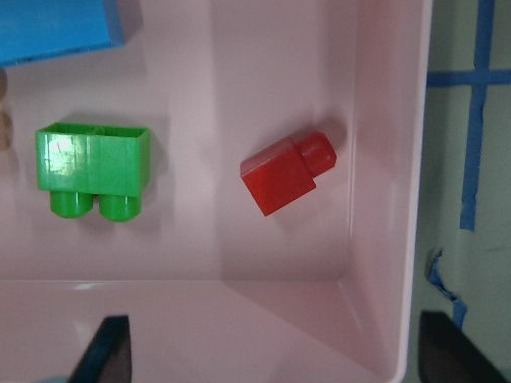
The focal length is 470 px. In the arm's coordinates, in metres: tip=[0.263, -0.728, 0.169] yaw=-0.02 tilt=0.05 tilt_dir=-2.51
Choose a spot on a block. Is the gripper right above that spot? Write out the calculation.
Block: pixel (27, 18)
Spot straight below the gripper: (264, 215)
Offset right in the image: about -0.134 m
Offset up in the image: about 0.121 m
Image right, in the arm's axes = (cos(yaw), sin(yaw)) = (cos(-0.02), sin(-0.02)) = (1.000, -0.020)
Image up, in the arm's axes = (-sin(yaw), cos(yaw)) = (0.020, 1.000)
Move = offset right * image right + offset up * image up = -0.134 * (1.000, -0.020) + 0.121 * (0.020, 1.000) = (-0.132, 0.124) m
Goal = tip + move = (0.263, -0.728) + (-0.132, 0.124) = (0.131, -0.604) m
Length of the move = sqrt((-0.132)^2 + 0.124^2) = 0.181 m
Lined up (within 0.02 m)? 0.181 >= 0.02, so no
